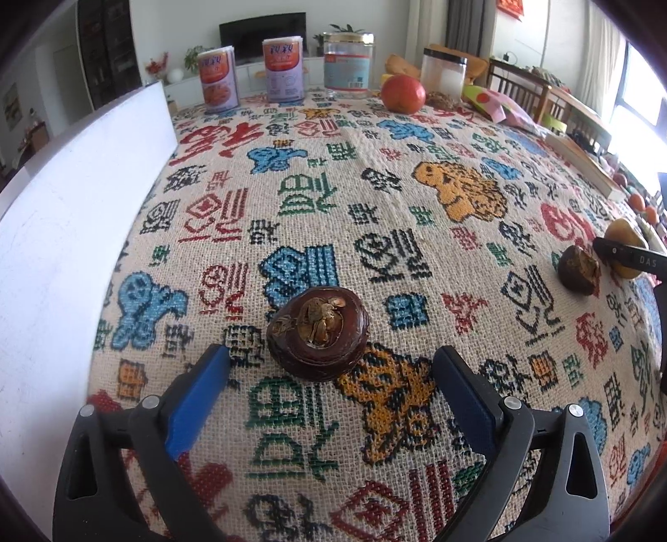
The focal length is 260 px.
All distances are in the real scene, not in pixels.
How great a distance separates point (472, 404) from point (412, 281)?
0.264 feet

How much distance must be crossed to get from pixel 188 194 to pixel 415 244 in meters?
0.19

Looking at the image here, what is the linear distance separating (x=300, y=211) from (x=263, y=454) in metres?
0.15

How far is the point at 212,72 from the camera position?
0.968ft

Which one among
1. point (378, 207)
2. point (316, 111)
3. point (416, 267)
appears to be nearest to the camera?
point (416, 267)

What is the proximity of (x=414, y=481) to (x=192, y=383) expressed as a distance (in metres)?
0.10

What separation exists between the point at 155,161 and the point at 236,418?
0.870 feet

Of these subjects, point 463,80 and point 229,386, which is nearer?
point 229,386

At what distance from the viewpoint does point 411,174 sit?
0.22 meters

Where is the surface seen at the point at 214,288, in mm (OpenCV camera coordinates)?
(-69, 10, 138)

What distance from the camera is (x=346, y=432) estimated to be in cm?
9.4

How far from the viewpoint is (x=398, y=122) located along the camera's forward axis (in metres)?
0.30

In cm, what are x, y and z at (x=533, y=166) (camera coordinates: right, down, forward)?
(28.8, -15.2, 26.7)

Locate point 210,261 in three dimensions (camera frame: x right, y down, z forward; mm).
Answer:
(-77, -6, 150)

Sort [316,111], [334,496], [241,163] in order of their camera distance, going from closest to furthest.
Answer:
[334,496] < [241,163] < [316,111]

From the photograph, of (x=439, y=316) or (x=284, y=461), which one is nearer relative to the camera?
(x=284, y=461)

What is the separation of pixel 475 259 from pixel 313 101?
36.6 cm

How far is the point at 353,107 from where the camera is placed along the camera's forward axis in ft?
1.13

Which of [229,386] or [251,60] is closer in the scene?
[229,386]

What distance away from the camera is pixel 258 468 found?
0.08m

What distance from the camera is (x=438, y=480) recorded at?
0.08 m

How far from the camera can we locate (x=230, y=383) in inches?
4.16

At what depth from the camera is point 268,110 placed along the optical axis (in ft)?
1.10
